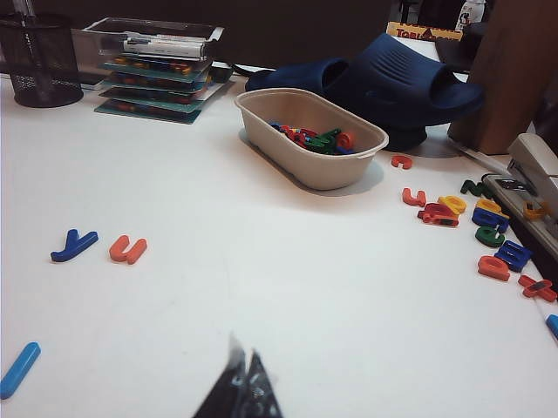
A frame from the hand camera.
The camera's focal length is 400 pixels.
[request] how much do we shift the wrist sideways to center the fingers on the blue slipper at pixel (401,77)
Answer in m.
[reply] Right by 0.137m.
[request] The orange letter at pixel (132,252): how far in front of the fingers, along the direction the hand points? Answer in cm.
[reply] ~17.3cm.
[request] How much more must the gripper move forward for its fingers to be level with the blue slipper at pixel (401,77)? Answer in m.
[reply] ~0.414m.
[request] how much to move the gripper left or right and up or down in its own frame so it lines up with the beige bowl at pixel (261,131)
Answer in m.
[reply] Left by 0.022m; down by 0.071m.
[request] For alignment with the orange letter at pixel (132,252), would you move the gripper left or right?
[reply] Left.
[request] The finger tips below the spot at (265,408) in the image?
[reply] No.
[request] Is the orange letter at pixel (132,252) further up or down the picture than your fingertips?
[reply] Up.
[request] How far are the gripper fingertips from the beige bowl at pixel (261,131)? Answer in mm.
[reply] ~353mm.
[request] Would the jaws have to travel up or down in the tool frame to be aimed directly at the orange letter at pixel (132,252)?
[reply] Down.
